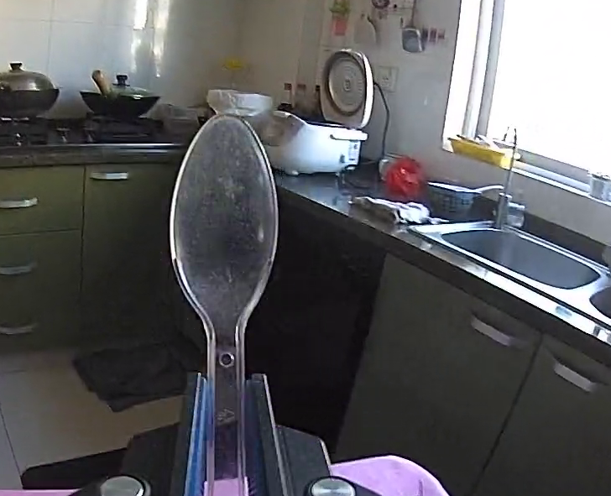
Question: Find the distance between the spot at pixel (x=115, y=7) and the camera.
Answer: Around 1.872 m

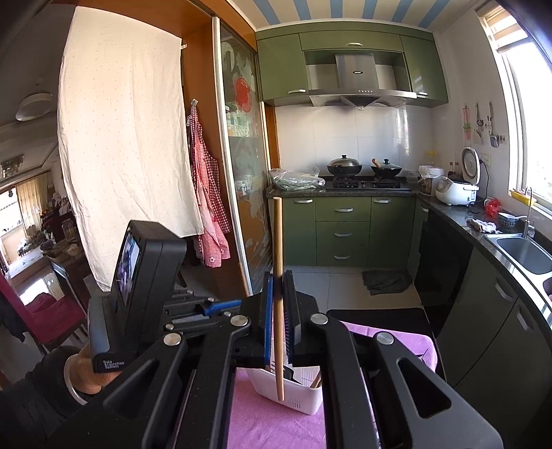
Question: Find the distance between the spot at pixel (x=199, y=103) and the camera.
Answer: Around 1.128 m

